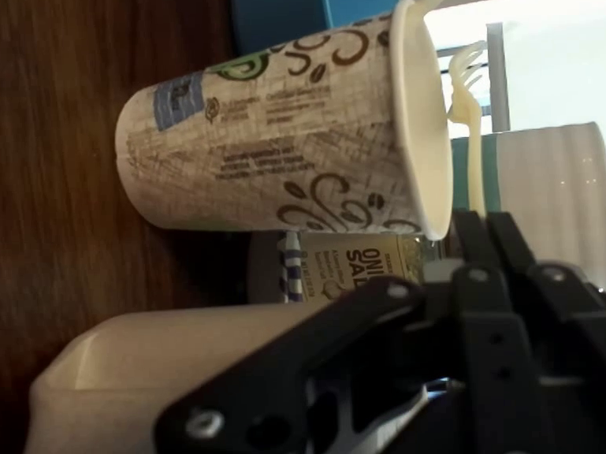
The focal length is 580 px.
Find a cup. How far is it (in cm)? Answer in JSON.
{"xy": [288, 139], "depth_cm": 19.0}
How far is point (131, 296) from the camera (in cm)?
22.1
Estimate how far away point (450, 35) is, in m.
1.71
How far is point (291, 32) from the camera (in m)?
0.29
